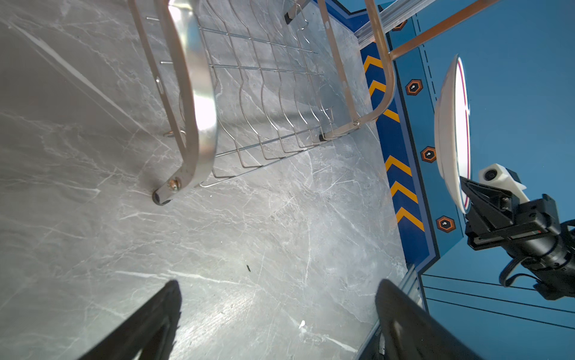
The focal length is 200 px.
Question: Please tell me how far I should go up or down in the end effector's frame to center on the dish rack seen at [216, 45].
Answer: Should be 4.5 inches up.

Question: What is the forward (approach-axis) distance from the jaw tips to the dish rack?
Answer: 10.4 inches forward.

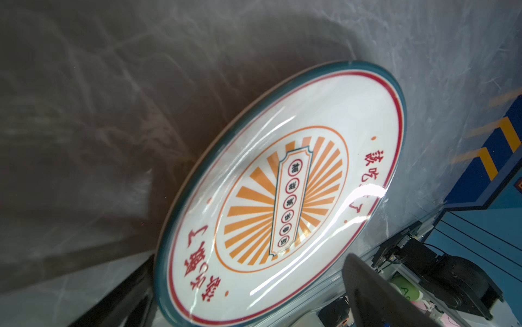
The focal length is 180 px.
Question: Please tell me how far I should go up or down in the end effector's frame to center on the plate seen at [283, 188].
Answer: Should be 0.6 inches up.

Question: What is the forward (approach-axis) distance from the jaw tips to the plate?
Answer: 1.6 inches forward.

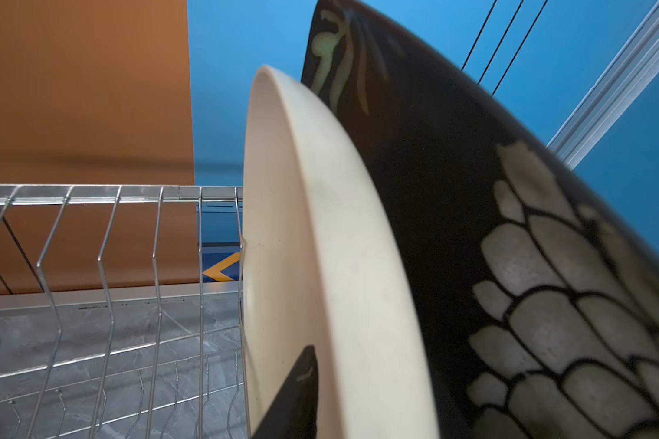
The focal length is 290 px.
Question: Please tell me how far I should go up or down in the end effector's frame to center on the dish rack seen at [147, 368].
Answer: Should be 11.3 inches down.

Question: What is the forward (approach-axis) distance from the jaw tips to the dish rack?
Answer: 7.5 inches forward.

